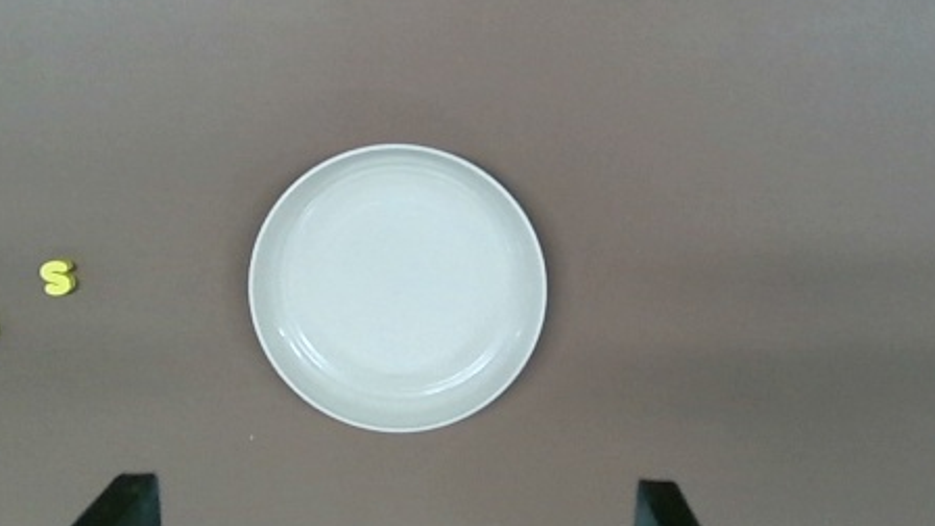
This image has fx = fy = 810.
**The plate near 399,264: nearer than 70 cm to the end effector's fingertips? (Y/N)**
Y

